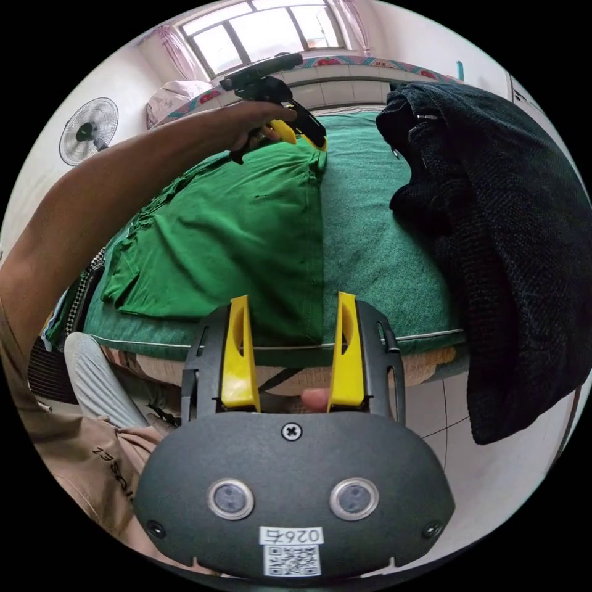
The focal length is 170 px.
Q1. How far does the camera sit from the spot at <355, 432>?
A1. ~4.3 cm

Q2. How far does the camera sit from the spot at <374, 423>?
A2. ~4.5 cm

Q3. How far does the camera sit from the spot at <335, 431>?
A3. ~4.4 cm

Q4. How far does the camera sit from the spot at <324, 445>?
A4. ~4.1 cm

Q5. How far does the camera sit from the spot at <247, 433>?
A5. ~4.3 cm

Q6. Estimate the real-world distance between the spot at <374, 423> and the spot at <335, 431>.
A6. ~1.3 cm

